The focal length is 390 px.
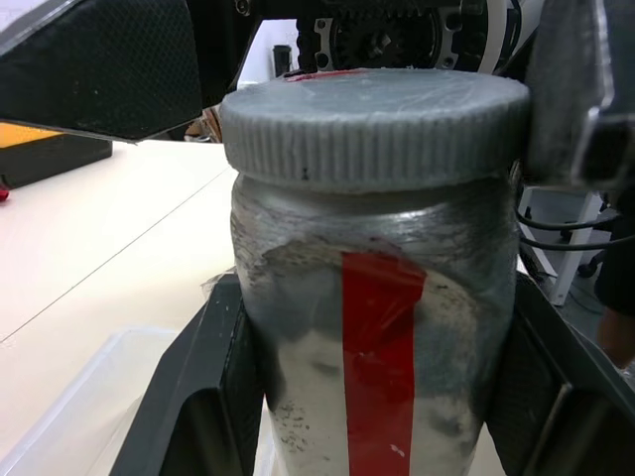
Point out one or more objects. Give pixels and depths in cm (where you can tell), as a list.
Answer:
- jar [372, 336]: 6.0 cm
- round grey lid [374, 124]

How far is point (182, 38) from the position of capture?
3.32 inches

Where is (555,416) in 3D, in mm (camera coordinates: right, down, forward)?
(36, 26, 57)

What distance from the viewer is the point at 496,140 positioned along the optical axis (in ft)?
0.18

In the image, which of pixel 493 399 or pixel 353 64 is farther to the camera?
pixel 353 64

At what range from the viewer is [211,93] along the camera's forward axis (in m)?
0.11

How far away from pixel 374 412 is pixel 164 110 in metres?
0.08

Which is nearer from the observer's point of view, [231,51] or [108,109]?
[108,109]

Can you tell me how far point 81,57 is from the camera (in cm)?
6.3

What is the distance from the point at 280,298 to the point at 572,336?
4.7 cm

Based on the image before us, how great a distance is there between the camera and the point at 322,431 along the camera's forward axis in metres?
0.07

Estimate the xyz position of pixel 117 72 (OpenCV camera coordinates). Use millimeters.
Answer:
(-36, -30, 71)

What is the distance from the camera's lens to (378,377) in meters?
0.06

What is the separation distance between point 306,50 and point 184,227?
35.5cm

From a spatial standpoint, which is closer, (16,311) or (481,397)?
(481,397)

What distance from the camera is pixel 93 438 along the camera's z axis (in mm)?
210

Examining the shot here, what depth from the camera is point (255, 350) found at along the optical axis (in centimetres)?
7.4

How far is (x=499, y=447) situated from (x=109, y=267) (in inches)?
14.98
